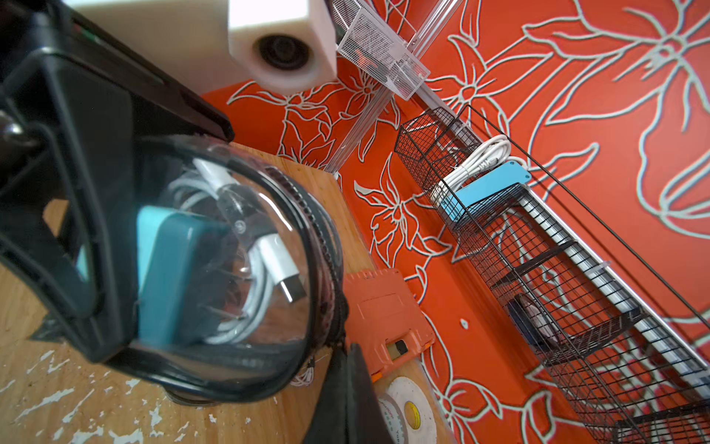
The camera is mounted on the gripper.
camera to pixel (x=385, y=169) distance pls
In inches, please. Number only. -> 31.1
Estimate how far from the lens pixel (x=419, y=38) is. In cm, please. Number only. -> 69.0
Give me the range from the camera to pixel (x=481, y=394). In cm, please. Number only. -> 52.1
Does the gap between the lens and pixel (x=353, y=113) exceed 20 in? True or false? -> True
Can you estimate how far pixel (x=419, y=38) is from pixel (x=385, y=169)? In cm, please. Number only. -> 34.7
